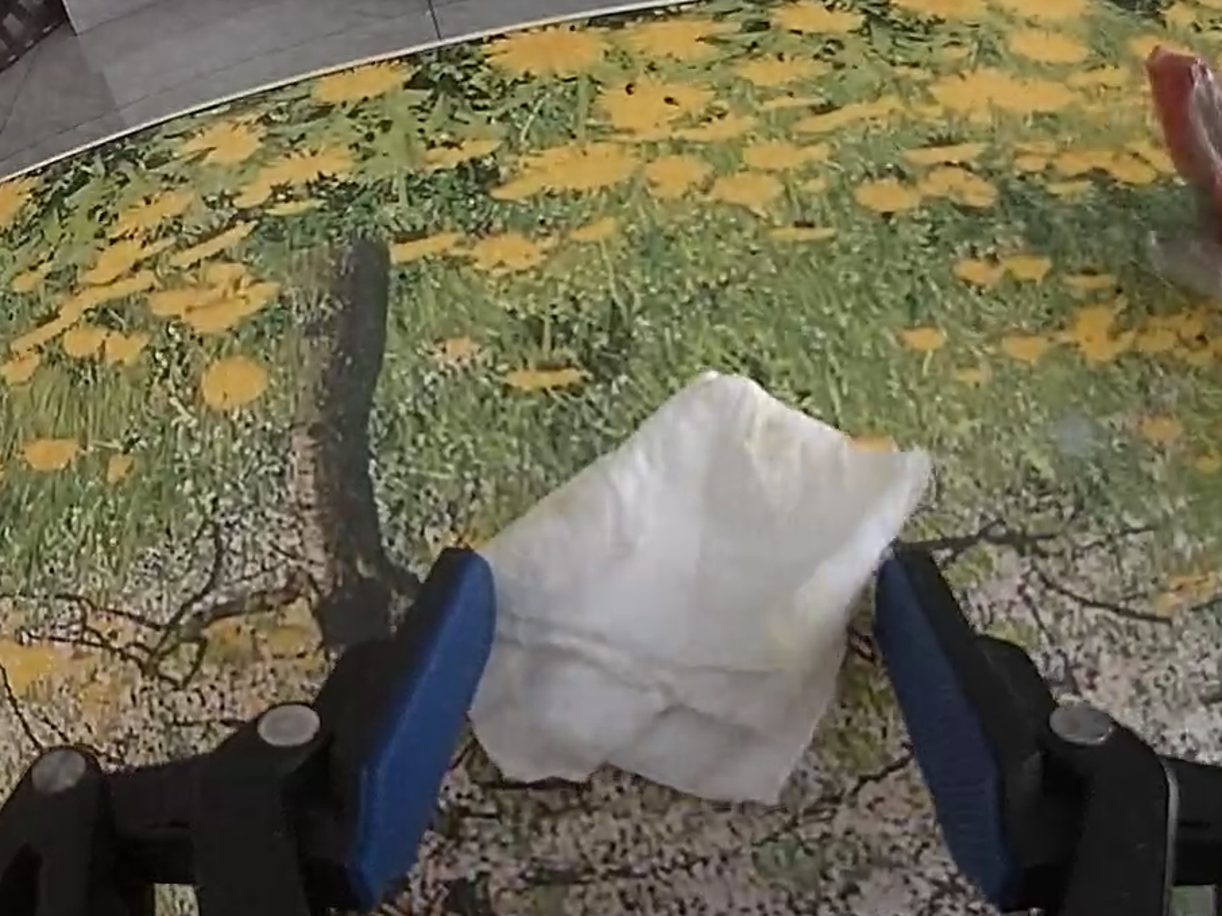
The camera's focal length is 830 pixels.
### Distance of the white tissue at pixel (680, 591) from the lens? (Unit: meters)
0.121 meters

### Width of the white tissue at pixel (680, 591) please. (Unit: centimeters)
5.5 centimeters

